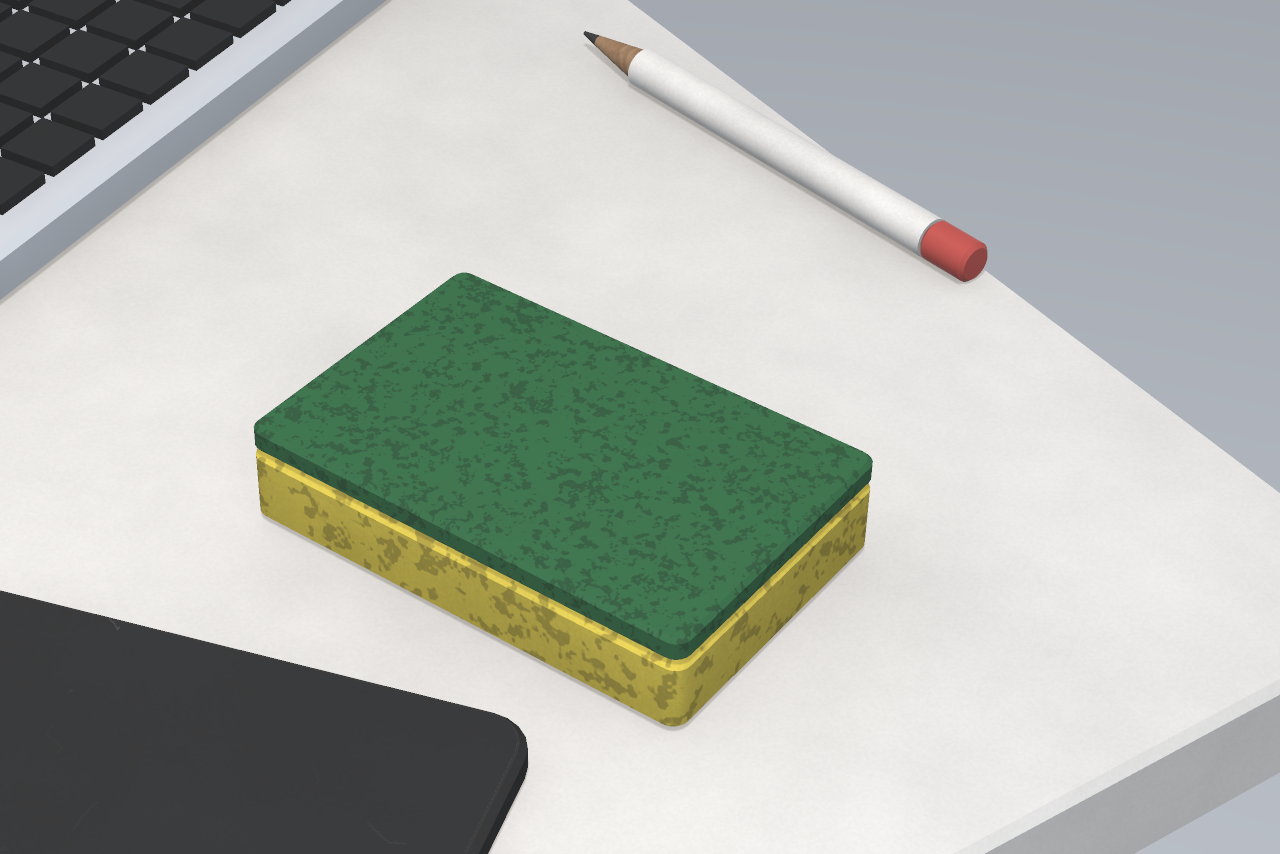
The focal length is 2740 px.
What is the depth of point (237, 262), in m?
0.66
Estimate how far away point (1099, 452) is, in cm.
60.8
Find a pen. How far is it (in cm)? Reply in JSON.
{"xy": [799, 160], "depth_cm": 68.1}
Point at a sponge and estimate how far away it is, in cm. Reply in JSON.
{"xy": [566, 493], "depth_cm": 55.4}
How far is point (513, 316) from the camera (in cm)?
60.0
